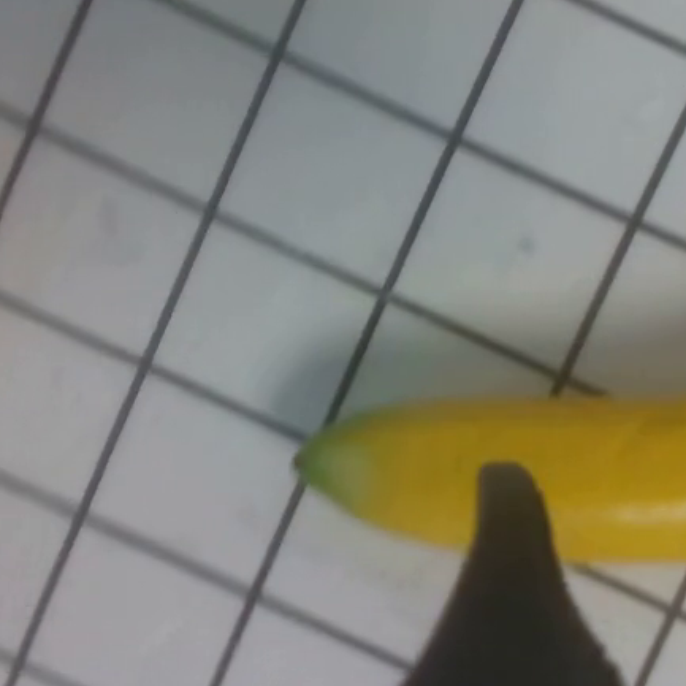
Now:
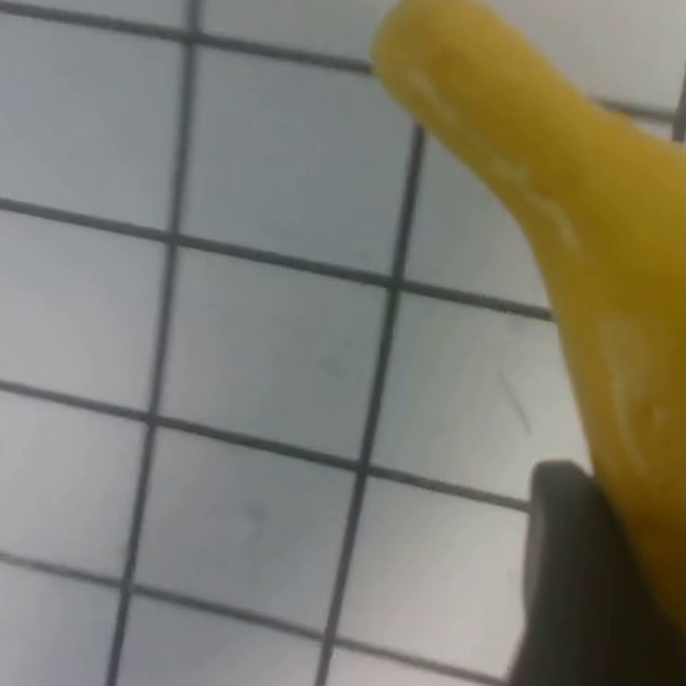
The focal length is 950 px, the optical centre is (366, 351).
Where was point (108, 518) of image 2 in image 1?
[373, 225]
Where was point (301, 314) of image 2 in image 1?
[606, 66]
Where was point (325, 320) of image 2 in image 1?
[626, 76]
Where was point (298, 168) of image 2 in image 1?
out of view
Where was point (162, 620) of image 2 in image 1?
[401, 328]
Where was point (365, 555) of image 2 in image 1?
[603, 298]
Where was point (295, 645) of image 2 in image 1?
[519, 371]
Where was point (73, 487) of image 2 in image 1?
[347, 190]
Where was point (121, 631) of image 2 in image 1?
[360, 332]
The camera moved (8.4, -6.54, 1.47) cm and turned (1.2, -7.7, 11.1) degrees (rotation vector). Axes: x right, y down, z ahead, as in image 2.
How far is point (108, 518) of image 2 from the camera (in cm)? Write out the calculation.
Same point in image 1: (373, 225)
Lens distortion: small
Corrected for the turn = (373, 225) rotated by (-1.2, 7.7, -11.1) degrees = (478, 233)
Parallax in x = 478 - 108 = 370 px
Pixels from centre = 478 - 366 = 112 px
Depth = (focal length * move right - pixels from centre * move ahead) / parallax = (950 * 8.4 - 112 * 1.47) / 370 = (7980 - 164.64) / 370 = 7815.36 / 370 = 21.1 cm
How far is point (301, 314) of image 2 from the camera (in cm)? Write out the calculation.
Same point in image 1: (606, 66)
Lens distortion: small
Corrected for the turn = (606, 66) rotated by (-1.2, 7.7, -11.1) degrees = (684, 22)
Parallax in x = 684 - 301 = 383 px
Pixels from centre = 684 - 366 = 318 px
Depth = (focal length * move right - pixels from centre * move ahead) / parallax = (950 * 8.4 - 318 * 1.47) / 383 = (7980 - 467.46) / 383 = 7512.54 / 383 = 19.6 cm
